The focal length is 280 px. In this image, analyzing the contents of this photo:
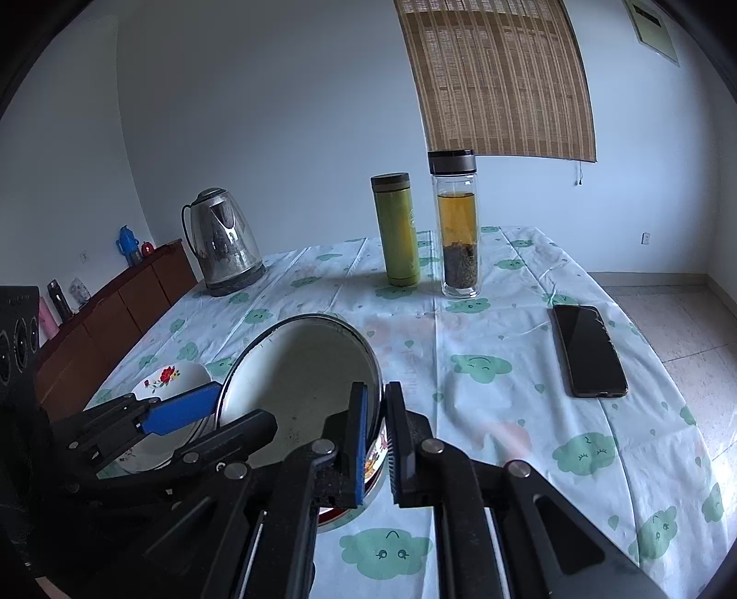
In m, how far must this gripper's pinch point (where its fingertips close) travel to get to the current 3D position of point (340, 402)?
0.026

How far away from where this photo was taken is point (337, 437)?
87 millimetres

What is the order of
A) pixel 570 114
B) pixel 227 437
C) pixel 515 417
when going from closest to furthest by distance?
pixel 227 437 < pixel 515 417 < pixel 570 114

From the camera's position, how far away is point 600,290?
35.9 centimetres

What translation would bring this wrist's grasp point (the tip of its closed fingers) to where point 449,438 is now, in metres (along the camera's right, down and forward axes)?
(0.069, 0.072, 0.101)

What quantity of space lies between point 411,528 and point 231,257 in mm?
625

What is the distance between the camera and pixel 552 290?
1.251 ft

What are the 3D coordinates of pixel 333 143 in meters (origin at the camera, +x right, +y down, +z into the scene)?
(-0.234, -1.077, 1.502)

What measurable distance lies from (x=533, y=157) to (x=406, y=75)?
0.921 m

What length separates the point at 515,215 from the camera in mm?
1579

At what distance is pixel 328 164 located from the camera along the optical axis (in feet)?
5.211

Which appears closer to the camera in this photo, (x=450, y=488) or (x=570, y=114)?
(x=450, y=488)

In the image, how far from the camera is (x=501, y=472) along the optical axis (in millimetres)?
68

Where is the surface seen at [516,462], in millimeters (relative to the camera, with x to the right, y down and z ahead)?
(42, 43, 67)

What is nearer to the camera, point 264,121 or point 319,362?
point 319,362

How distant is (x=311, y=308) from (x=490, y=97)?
1705mm

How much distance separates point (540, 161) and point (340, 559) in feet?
6.495

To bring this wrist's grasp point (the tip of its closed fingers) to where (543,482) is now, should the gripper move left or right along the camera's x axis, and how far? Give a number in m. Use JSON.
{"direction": "right", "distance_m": 0.046}

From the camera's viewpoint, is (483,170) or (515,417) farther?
(483,170)

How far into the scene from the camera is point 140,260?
1824mm

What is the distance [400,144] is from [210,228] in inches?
53.06

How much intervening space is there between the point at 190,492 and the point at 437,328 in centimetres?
33.0

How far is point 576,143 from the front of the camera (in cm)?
119.4

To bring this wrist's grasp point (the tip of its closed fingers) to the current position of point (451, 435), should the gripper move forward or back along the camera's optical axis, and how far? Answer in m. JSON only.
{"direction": "forward", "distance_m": 0.104}

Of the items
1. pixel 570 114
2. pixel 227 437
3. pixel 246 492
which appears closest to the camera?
pixel 246 492

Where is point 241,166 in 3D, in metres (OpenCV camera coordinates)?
(-0.921, -1.071, 1.645)

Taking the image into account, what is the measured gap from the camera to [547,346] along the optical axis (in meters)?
0.294
